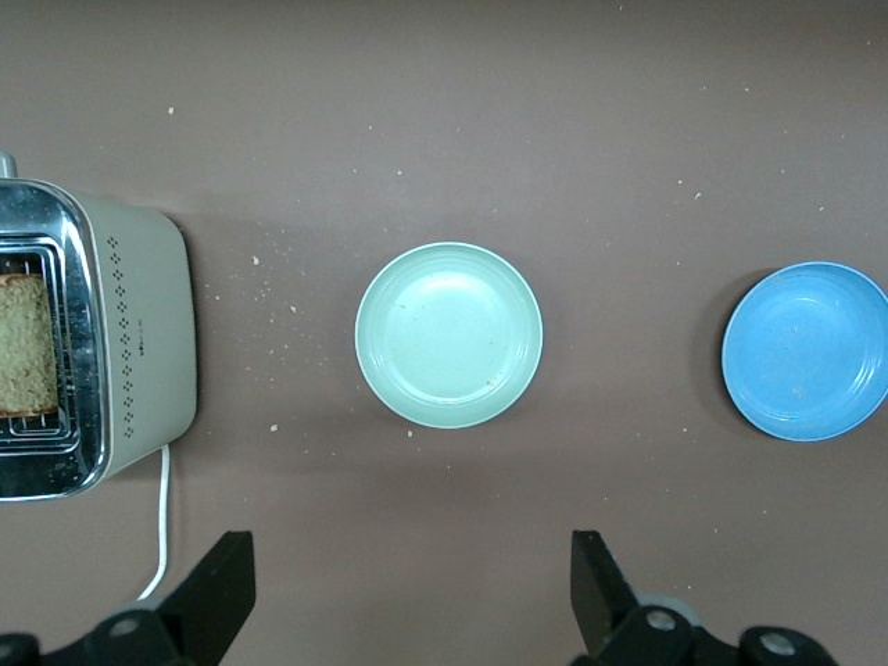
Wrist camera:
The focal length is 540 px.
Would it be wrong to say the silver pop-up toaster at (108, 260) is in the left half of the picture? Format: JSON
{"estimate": "no"}
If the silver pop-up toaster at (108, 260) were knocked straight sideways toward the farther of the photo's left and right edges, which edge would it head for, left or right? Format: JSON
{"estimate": "right"}
